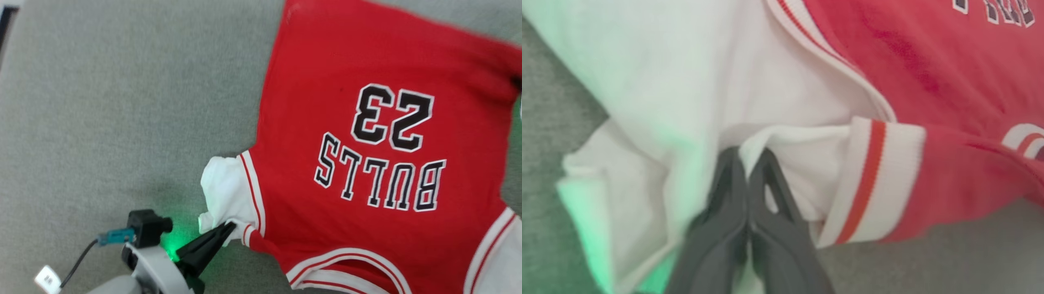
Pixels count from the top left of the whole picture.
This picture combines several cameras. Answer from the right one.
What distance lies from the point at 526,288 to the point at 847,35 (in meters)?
0.124

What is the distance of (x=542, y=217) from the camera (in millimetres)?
81

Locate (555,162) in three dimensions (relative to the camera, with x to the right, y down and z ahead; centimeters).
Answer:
(-4.8, 0.3, 8.4)

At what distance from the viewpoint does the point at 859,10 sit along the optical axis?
152 mm

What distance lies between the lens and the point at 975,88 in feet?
0.630

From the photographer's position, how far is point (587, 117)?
9.0 centimetres

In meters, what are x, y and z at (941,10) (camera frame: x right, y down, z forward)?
(0.073, -0.063, 0.191)

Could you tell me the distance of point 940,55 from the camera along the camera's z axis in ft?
0.579

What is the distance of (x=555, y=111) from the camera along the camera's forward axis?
0.086 metres

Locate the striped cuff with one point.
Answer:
[872,182]

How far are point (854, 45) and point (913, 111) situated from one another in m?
0.035

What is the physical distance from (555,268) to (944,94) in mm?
155

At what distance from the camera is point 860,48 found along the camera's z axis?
0.153 m

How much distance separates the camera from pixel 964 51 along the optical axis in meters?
0.196

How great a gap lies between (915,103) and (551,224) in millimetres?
132
